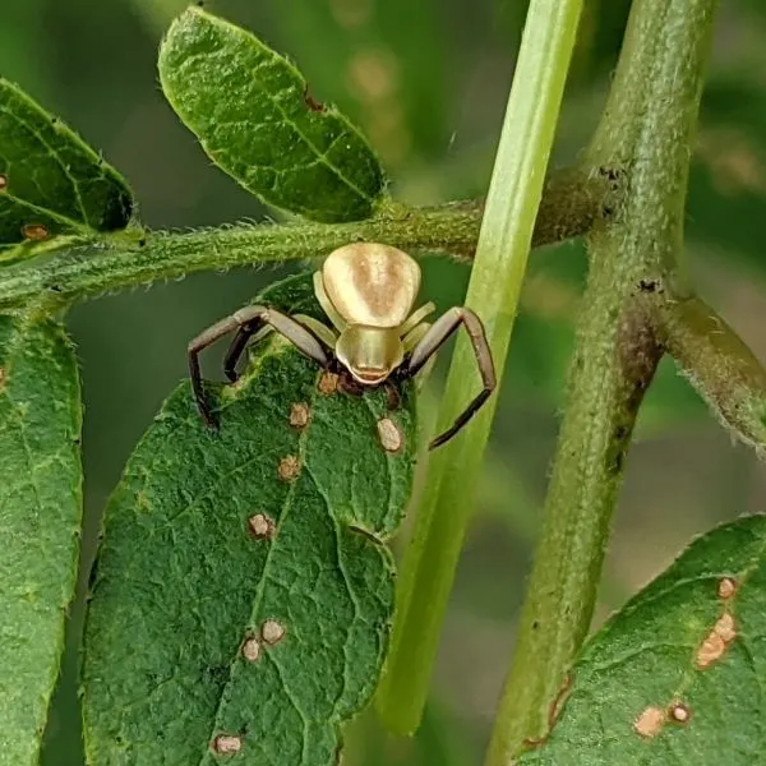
[INFO] the green leaf near x=245, y=577 camera depth (cm): 10
